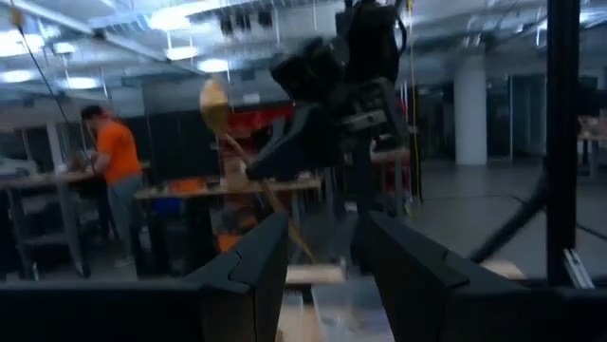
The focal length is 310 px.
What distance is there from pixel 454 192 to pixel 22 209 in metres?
5.421

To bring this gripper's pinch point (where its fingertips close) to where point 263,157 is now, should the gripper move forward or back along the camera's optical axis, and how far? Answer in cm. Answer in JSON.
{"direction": "forward", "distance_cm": 13.3}

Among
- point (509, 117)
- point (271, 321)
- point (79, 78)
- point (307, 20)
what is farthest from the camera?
point (509, 117)

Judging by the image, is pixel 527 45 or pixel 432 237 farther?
pixel 527 45

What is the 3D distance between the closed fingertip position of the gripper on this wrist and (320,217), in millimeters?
3839

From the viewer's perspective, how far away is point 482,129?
4988 millimetres

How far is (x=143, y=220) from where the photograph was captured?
2922mm

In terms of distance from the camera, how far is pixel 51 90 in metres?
4.463

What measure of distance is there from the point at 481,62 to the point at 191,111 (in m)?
4.579

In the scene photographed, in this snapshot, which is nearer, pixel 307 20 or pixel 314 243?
pixel 314 243

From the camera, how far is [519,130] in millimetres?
4970

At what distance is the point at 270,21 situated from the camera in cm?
405.4

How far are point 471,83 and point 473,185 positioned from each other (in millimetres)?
1651

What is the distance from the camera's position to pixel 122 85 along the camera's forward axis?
184.79 inches

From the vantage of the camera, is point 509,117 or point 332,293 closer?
point 332,293

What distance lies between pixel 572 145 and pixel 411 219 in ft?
11.107

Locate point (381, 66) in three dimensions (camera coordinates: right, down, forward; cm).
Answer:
(7.9, -11.1, 31.8)

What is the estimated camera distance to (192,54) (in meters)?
4.544

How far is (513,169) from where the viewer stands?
535.0 centimetres

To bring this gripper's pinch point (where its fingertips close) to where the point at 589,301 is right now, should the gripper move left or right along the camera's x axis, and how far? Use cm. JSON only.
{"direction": "right", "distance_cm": 2.3}

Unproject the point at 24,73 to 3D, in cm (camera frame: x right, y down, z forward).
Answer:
(-402.4, -143.3, 434.9)

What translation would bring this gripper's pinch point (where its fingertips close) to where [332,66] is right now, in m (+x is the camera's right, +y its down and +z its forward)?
(0.014, -0.115, 0.166)

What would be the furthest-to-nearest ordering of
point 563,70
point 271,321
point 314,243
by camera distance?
1. point 314,243
2. point 563,70
3. point 271,321

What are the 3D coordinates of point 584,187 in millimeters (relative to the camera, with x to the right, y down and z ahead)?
(3901, 191, 4244)

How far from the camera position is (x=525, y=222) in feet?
1.914

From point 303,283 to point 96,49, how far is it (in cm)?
524.1

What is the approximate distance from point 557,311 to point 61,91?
5.946m
